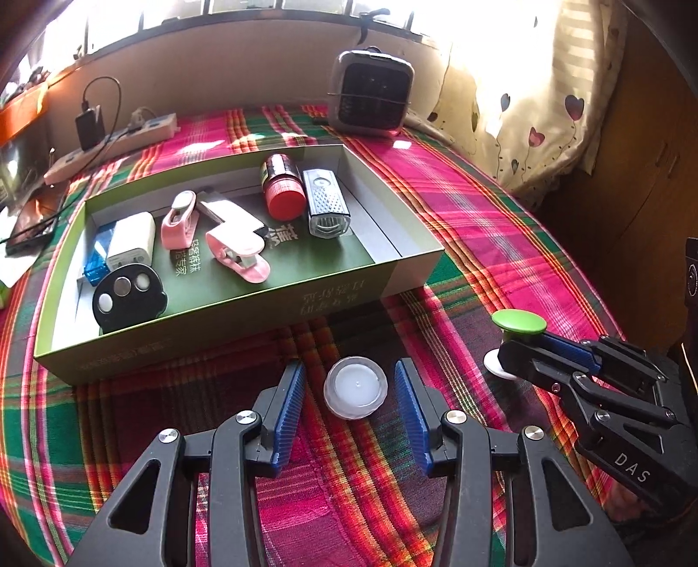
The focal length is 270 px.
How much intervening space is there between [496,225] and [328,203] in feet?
0.637

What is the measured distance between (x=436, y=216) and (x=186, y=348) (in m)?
0.228

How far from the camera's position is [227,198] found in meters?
0.195

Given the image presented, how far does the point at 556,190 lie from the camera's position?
0.658m

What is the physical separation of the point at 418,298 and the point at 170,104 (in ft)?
1.835

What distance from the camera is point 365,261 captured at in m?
0.179

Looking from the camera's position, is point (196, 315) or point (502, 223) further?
point (502, 223)

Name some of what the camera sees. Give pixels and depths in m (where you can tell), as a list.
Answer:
- small round white cap (356, 386): 0.111 m
- green cardboard box (218, 323): 0.108 m
- white charger (133, 242): 0.128 m
- silver lamp (325, 205): 0.171 m
- power strip (114, 144)
- black round remote (129, 299): 0.107 m

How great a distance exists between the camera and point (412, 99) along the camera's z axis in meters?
0.485

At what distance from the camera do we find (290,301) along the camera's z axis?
0.396ft

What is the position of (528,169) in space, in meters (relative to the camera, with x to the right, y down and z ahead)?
(0.403, -0.284, 0.451)

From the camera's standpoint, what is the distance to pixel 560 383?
8.9 cm

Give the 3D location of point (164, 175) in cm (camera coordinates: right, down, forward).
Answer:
(-14.5, -9.5, 16.0)

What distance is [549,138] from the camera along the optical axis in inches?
15.63

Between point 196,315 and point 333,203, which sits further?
point 333,203

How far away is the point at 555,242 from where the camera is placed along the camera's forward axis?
0.274 m

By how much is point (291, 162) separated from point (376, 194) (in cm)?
7.2

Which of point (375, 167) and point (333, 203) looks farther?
point (375, 167)
